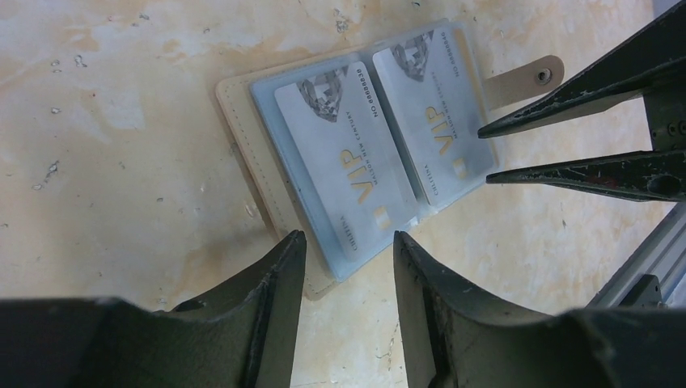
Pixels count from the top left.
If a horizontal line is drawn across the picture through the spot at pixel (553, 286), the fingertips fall above it.
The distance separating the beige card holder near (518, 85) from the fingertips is 160 millimetres.
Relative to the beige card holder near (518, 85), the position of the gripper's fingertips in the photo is lower.
